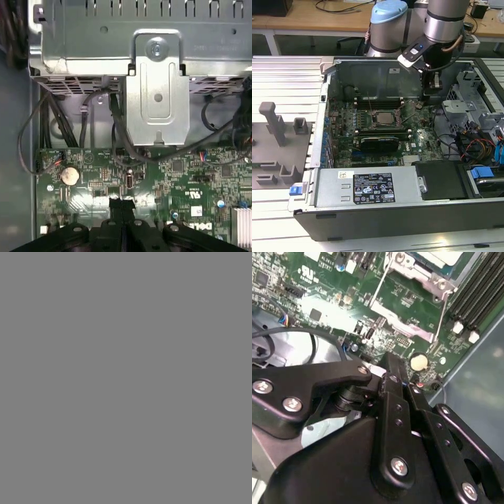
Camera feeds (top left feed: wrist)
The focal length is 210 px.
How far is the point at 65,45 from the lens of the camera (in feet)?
0.504

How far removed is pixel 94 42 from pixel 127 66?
3.0cm

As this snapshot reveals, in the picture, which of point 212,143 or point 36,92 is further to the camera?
point 212,143

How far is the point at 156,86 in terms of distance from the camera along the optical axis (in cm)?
16.2

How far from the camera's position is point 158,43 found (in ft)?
0.532

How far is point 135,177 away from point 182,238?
139 mm

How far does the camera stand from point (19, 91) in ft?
0.637

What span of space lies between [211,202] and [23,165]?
0.215 m

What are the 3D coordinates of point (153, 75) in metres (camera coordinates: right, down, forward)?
(0.021, -0.039, 0.162)

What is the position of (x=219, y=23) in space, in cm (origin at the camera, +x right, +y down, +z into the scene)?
(7.2, -8.0, 16.8)

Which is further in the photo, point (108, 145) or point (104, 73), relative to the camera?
point (108, 145)

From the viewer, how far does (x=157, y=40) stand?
0.532 ft

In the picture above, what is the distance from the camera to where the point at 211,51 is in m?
0.168

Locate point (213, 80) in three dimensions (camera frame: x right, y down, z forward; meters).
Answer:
(0.076, -0.040, 0.188)

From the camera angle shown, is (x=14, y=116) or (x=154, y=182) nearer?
(x=14, y=116)

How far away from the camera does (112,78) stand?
16.8 centimetres

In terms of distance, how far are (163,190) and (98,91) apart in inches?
5.37

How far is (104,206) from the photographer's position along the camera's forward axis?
0.780ft

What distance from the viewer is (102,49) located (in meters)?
0.158

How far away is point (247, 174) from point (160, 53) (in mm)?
190

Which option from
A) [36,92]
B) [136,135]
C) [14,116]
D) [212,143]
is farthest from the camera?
[212,143]

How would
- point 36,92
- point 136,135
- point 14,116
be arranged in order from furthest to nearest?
point 36,92 > point 14,116 > point 136,135

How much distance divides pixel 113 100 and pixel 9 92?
91 mm
